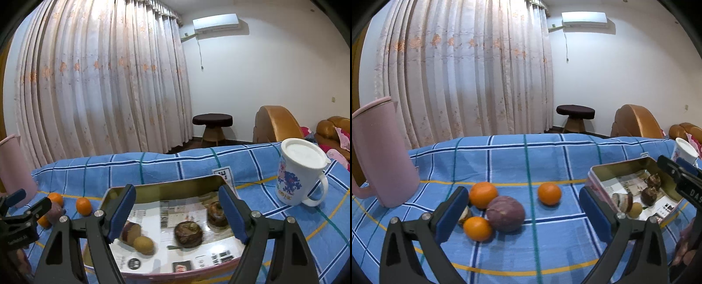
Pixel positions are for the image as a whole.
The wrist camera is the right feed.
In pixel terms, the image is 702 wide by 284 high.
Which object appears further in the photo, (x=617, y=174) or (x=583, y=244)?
(x=617, y=174)

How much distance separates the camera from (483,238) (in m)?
0.137

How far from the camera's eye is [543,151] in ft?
0.879

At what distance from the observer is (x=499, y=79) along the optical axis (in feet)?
3.734

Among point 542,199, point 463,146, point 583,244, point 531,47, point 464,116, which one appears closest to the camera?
point 583,244

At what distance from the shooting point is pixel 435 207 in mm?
187

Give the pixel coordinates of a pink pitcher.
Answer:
[380, 153]

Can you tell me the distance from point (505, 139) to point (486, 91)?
1.034 meters

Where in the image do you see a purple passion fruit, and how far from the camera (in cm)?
(505, 213), 14.2 cm

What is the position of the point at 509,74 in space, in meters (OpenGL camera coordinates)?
(-0.149, 0.795, -1.249)

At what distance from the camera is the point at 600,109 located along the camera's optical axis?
2068mm

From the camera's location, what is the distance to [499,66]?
1078 mm

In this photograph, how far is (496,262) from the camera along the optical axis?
11.6cm

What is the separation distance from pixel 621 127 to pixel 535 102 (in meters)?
1.286

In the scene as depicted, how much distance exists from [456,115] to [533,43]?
1560 mm

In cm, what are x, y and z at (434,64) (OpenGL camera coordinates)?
(-60.1, 57.1, -62.1)

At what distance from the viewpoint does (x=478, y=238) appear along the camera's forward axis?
0.135m

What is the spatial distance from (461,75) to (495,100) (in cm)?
41.6

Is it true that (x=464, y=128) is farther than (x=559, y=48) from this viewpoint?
No
